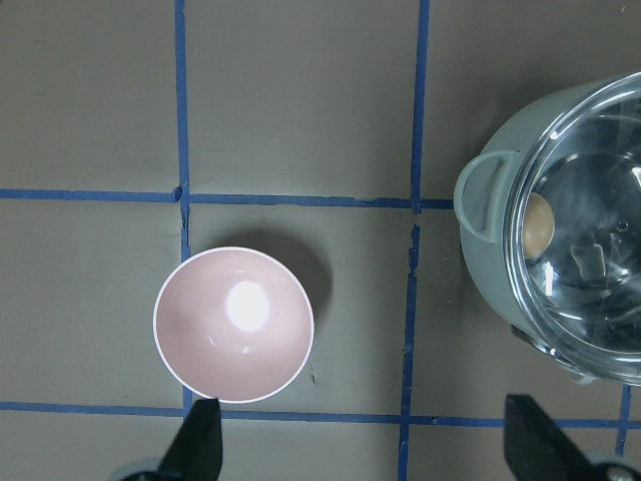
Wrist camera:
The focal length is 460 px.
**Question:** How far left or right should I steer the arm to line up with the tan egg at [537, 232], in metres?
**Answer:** Best guess: 0.170 metres right.

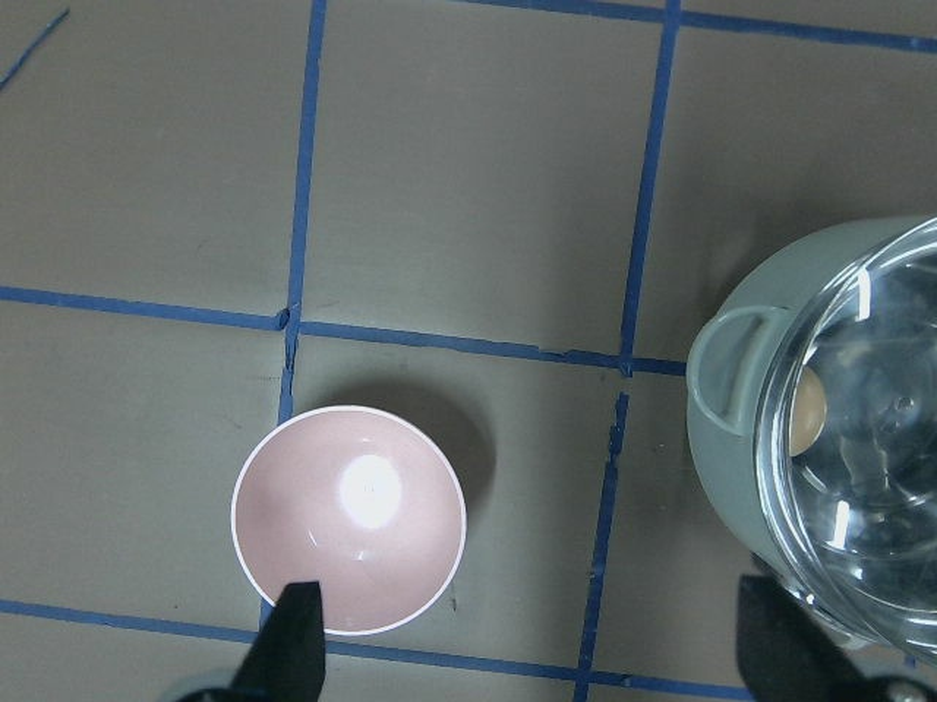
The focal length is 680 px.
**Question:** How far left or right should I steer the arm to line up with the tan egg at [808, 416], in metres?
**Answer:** Best guess: 0.188 metres right.

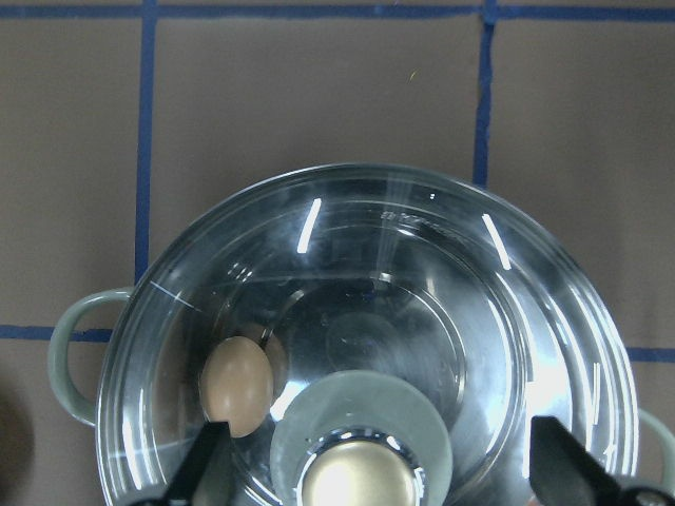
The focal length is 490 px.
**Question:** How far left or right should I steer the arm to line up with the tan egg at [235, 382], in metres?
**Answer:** Best guess: 0.071 metres left.

